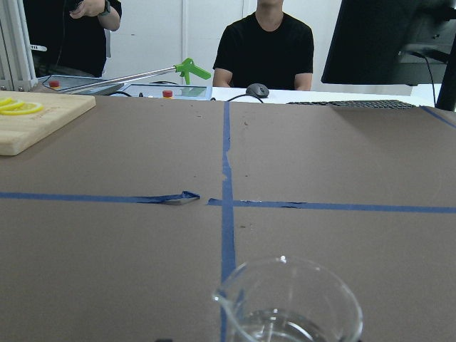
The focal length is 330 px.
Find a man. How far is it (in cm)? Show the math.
Location: (265, 48)
Edges: (220, 42), (313, 46)
Span in the image = sqrt((313 - 220)^2 + (46 - 42)^2) = 93 px
Physical span ≈ 44.6 cm
Distance = focal length * physical span / span in the image = 330 * 44.6 / 93 = 158.3 cm
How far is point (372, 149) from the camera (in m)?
0.46
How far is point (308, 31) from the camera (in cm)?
157.0
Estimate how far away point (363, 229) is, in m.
0.28
